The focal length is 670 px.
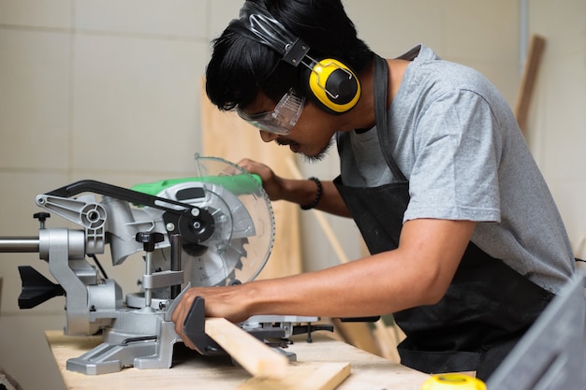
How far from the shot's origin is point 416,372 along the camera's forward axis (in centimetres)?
136

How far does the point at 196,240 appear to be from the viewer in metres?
1.70

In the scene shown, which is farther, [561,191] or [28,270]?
[561,191]

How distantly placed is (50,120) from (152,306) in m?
1.43

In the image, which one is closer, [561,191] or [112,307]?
[112,307]

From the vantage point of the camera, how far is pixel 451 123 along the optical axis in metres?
1.36

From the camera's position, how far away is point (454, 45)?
10.7 feet

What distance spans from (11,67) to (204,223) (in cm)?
148

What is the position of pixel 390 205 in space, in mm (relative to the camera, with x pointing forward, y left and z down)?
(1695, -248, 26)

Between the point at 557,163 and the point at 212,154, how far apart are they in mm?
1593

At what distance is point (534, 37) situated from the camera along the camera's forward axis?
10.5ft

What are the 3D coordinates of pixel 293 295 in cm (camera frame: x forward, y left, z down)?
(132, 0, 20)

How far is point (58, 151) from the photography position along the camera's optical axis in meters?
2.74

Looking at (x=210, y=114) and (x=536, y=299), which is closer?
(x=536, y=299)

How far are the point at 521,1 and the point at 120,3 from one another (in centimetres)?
197

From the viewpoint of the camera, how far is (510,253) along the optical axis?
1.52 m

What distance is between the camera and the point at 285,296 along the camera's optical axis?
1.32 m

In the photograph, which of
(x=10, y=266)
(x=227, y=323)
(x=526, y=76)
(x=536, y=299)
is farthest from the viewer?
(x=526, y=76)

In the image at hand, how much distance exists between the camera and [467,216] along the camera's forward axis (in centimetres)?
129

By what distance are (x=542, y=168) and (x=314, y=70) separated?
2.08 meters

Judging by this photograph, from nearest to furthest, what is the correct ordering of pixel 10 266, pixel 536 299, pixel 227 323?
pixel 227 323
pixel 536 299
pixel 10 266

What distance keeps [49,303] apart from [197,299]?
1.67 meters

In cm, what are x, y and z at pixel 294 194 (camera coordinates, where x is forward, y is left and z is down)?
(213, 0, 0)
